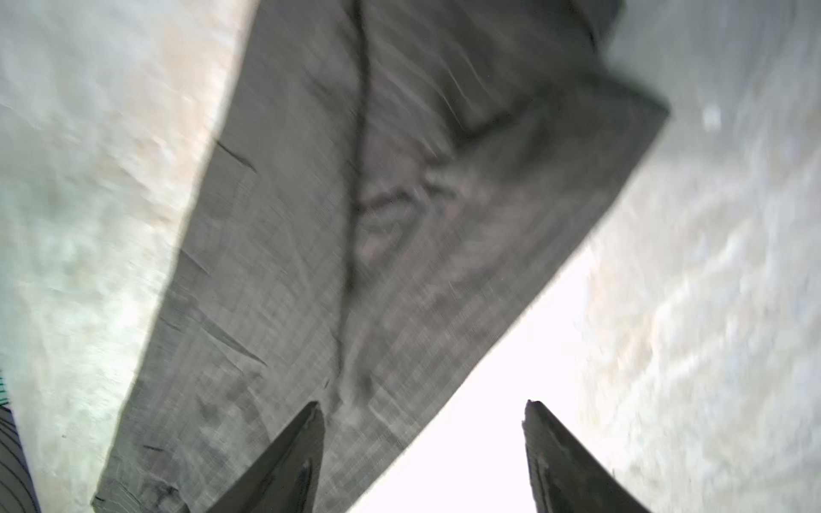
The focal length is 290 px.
**Question:** How far left or right of the fingertips is the cloth near x=434, y=140? Answer in a sentence.
**Answer:** The side offset from the fingertips to the cloth near x=434, y=140 works out to 0.012 m right.

**Question:** Tell me whether the cloth near x=434, y=140 is above or below the gripper axis in the wrist view, and how far. Answer in a sentence.
**Answer:** To line the gripper up with the cloth near x=434, y=140 in its own frame, it must move 0.064 m up.

**Question:** How far is it, along the gripper's heading, from the fingertips to the cloth near x=434, y=140? Answer in a sentence.
**Answer:** The approach depth from the fingertips to the cloth near x=434, y=140 is about 0.138 m.

